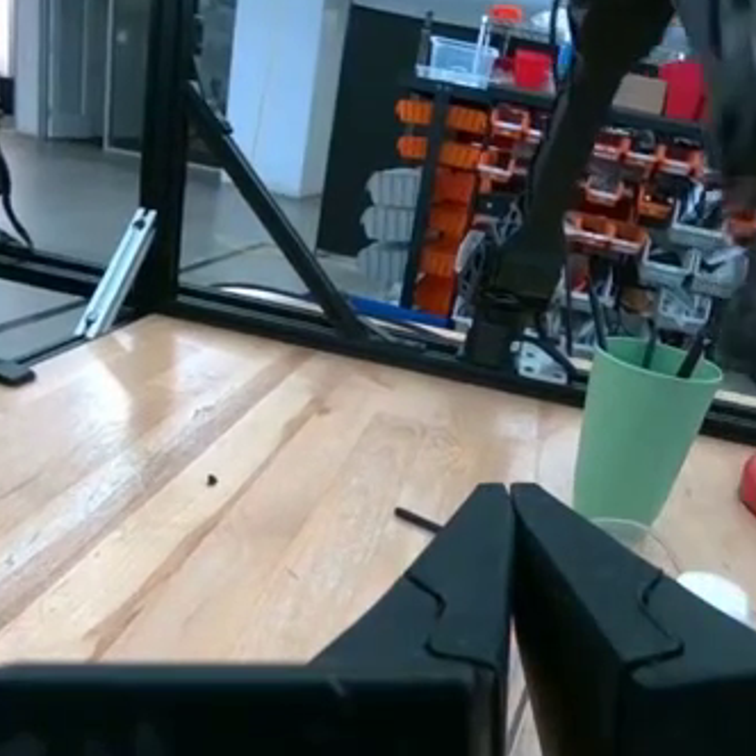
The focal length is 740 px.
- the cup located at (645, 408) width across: 7.1 cm
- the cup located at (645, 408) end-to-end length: 12.4 cm
